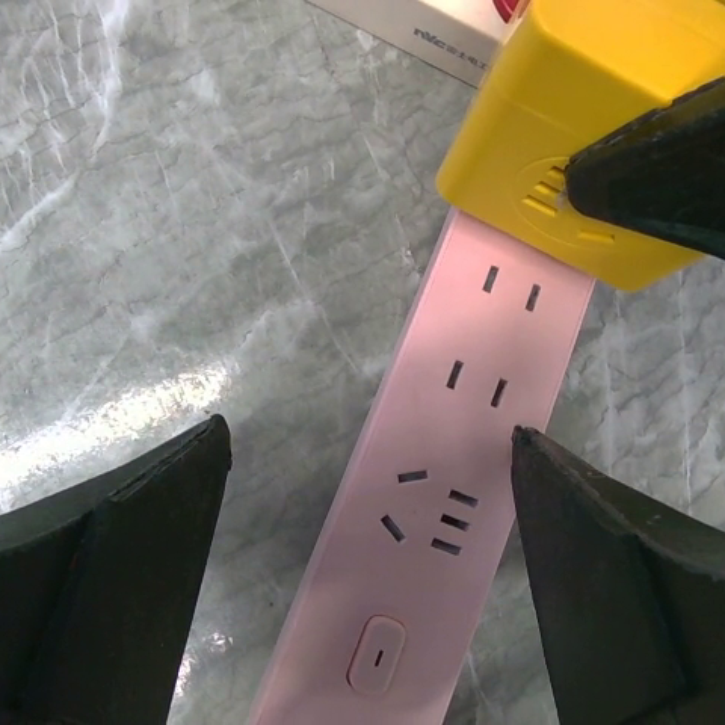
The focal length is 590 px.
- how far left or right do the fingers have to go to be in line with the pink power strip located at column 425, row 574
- 0.014 m right
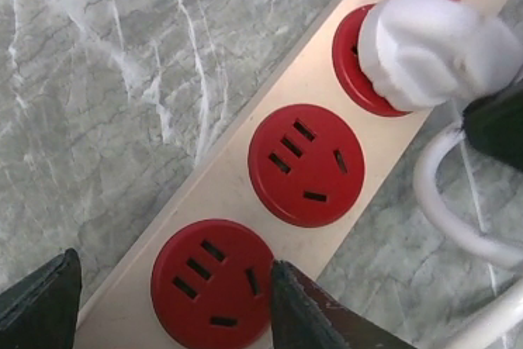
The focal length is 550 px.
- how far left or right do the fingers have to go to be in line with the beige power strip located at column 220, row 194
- 0.012 m right
